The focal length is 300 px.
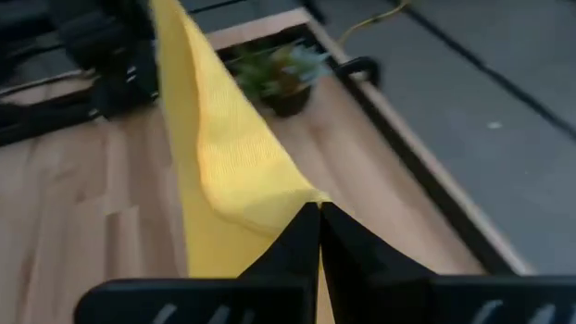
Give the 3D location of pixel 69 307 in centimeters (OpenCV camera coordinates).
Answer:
(-24.8, 16.6, 34.2)

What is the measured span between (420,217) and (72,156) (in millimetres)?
534

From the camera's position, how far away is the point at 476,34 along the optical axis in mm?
2092

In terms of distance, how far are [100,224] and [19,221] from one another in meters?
0.123

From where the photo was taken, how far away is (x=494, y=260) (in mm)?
325

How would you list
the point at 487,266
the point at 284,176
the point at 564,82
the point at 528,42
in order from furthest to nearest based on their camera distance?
the point at 528,42 > the point at 564,82 > the point at 487,266 > the point at 284,176

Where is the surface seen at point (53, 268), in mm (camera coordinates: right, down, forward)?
(-291, 133, 372)

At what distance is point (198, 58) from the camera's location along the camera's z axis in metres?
0.143

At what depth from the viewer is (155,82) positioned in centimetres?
54.7

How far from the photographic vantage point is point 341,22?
2325mm

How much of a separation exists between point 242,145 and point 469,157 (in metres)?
1.625

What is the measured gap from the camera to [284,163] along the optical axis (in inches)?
5.13

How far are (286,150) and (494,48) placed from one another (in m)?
2.190

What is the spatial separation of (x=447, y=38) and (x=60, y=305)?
2.466 meters

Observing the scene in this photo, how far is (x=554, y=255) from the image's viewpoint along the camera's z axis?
1.159m

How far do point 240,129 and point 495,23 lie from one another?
8.913 ft

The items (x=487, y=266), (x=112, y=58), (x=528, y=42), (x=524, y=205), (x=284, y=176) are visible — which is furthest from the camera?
(x=528, y=42)

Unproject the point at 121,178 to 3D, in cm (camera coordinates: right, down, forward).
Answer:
(-24.9, 2.4, 45.2)

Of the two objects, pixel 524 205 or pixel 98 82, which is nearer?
pixel 98 82

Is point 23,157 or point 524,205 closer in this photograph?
point 23,157

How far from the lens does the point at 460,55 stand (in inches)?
77.43

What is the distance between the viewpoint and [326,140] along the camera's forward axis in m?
0.459

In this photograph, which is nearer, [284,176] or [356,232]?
[356,232]
